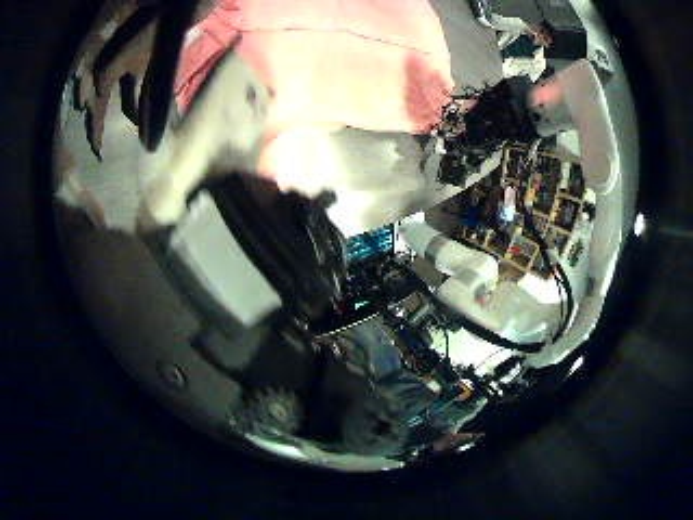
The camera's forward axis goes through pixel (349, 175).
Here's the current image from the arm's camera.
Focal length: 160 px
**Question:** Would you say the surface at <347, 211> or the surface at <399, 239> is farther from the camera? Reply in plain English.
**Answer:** As for the surface at <347, 211> and the surface at <399, 239>, the farther away is the surface at <399, 239>.

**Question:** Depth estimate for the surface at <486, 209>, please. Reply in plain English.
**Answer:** The z-distance from the camera to the surface at <486, 209> is 131.2 cm.

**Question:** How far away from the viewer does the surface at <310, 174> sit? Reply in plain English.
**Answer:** From the look of it, the surface at <310, 174> is 28.4 cm from the camera.

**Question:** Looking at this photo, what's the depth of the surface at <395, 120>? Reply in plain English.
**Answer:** The surface at <395, 120> sits 31.8 cm from the camera.

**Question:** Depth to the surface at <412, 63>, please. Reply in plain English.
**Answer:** Along the camera's viewing axis, the surface at <412, 63> is 31.0 cm out.

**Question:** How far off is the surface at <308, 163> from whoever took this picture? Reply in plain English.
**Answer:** The distance from the camera to the surface at <308, 163> comes out to 27.7 cm.

